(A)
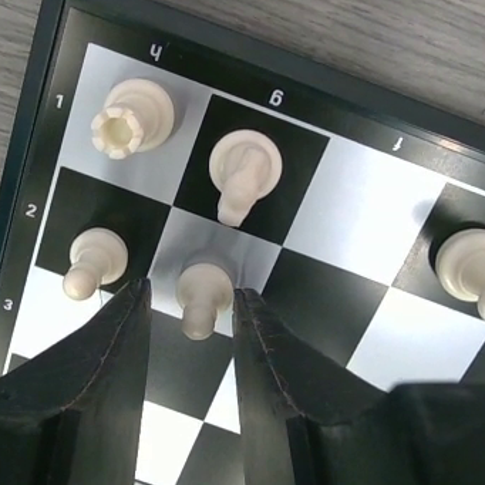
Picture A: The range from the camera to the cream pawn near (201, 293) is 14.6 cm.
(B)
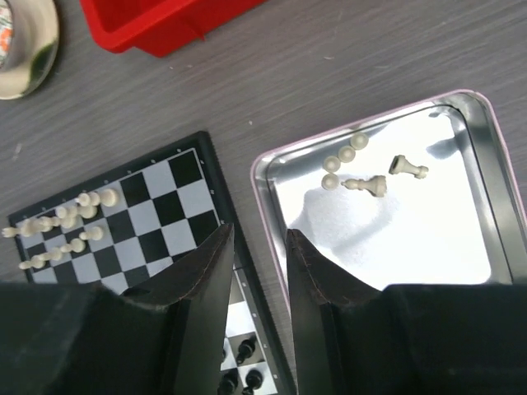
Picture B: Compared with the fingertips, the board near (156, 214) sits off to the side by 11.1 cm to the left.
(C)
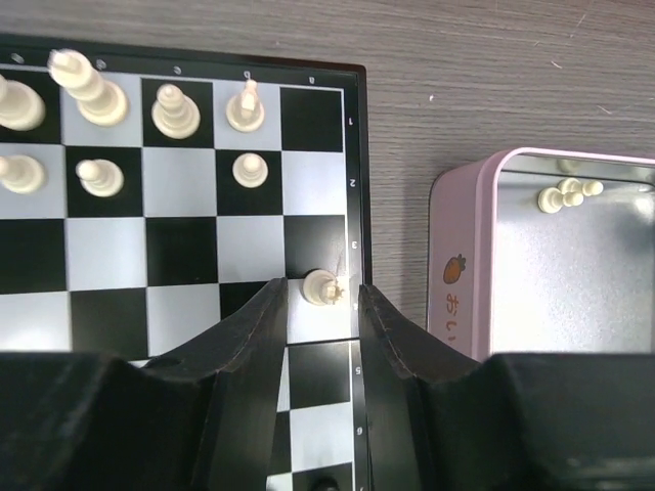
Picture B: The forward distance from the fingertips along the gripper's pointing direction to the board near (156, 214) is 12.0 cm.
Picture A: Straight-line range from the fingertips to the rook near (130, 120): 5.5 cm.
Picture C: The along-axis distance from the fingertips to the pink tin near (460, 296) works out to 2.8 cm.
